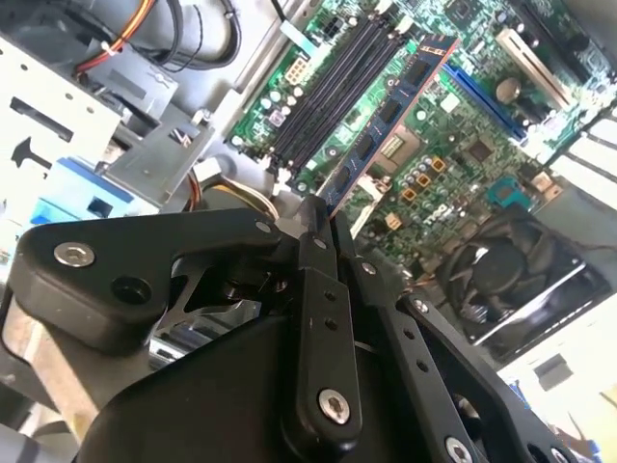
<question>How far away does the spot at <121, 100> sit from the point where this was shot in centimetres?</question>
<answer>29.8 centimetres</answer>
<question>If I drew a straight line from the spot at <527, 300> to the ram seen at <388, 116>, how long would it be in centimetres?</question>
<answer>18.7 centimetres</answer>
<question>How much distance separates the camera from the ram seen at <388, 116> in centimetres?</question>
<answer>14.2 centimetres</answer>
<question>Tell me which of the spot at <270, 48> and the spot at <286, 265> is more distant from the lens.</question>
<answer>the spot at <270, 48></answer>
